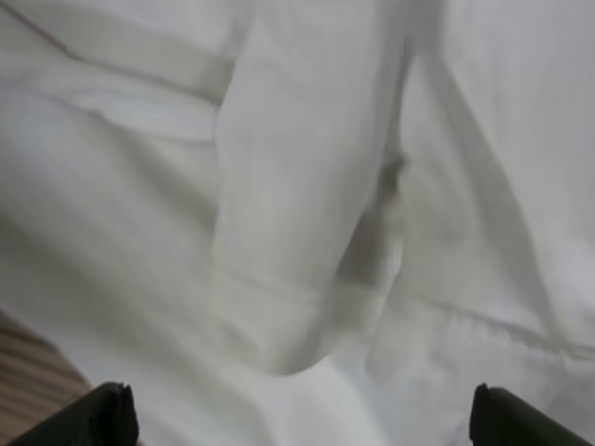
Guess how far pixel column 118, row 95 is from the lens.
6.5 inches
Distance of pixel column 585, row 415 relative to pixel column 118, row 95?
7.3 inches
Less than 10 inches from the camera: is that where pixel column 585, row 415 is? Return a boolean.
true
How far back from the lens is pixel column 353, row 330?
6.9 inches
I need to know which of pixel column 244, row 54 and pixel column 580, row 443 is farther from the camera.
pixel column 244, row 54
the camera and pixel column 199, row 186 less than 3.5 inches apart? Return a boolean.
false
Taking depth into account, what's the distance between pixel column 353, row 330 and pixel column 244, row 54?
4.0 inches
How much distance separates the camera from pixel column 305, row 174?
6.1 inches
